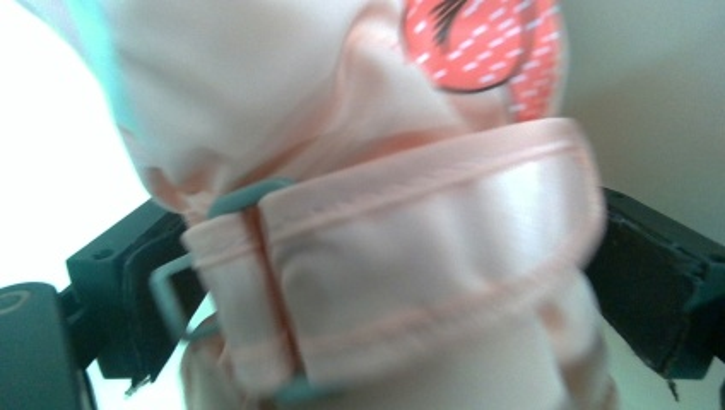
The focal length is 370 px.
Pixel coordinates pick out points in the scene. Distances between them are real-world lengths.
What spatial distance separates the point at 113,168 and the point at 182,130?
0.111 metres

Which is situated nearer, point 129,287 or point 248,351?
point 248,351

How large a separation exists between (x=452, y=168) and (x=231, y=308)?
2.7 centimetres

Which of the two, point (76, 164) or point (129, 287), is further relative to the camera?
point (76, 164)

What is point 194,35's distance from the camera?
1.29 inches

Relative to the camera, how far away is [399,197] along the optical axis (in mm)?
35

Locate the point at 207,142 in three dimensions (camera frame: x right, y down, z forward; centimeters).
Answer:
(-1.5, -0.6, 3.6)

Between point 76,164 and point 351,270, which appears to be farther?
point 76,164

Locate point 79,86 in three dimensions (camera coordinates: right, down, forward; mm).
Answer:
(-94, -40, 122)

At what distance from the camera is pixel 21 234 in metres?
0.121

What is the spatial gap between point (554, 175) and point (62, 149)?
0.481ft

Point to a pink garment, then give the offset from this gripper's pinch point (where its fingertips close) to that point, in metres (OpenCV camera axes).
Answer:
(385, 257), offset (-0.008, 0.003, -0.077)

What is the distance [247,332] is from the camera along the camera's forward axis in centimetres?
3.8

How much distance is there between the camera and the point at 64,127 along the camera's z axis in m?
0.122

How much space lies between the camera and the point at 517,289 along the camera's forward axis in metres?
0.041

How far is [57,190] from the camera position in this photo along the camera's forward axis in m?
0.123

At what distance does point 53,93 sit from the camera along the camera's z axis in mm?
121
